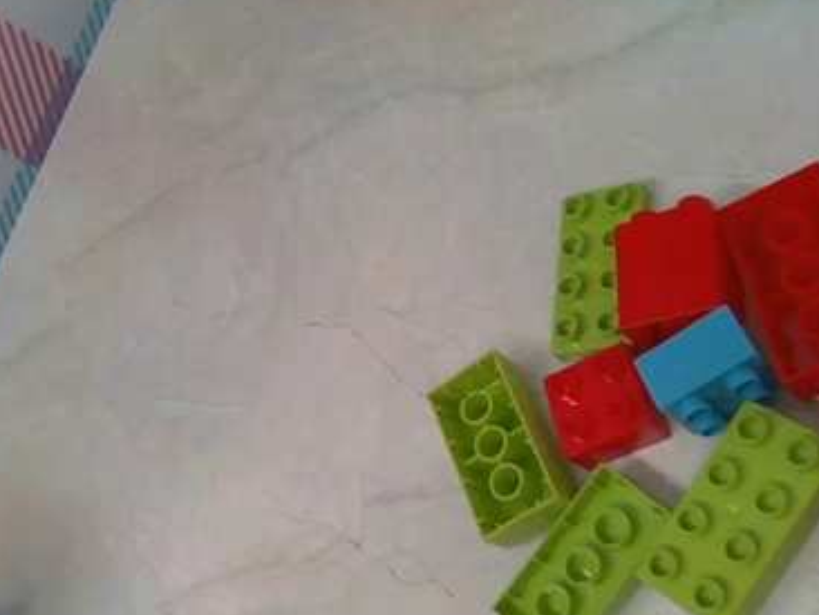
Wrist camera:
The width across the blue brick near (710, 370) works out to 1.2 inches.
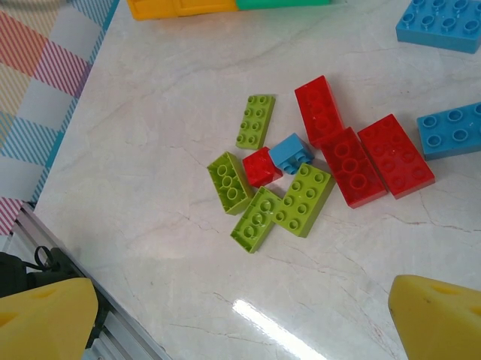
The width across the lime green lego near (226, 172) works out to 1.4 inches.
